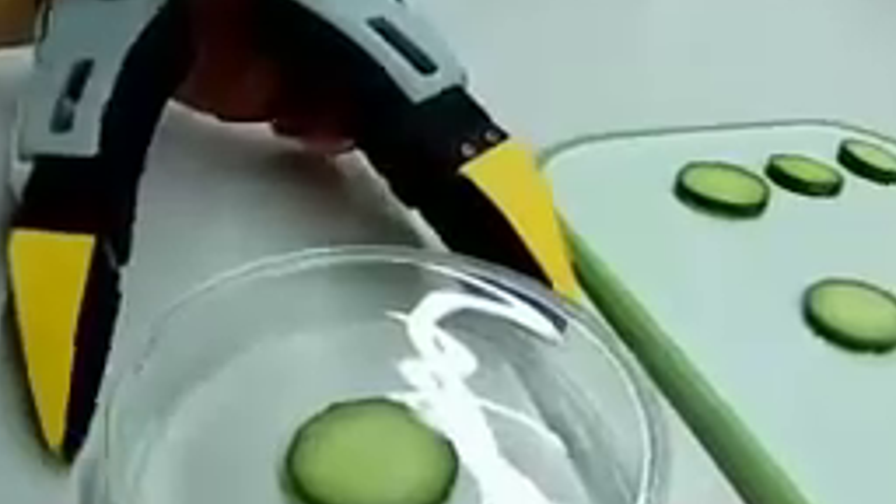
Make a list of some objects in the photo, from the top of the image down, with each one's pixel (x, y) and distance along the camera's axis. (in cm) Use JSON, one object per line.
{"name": "green cucumber slice", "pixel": [796, 173], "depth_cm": 24.2}
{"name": "green cucumber slice", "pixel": [715, 187], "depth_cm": 23.0}

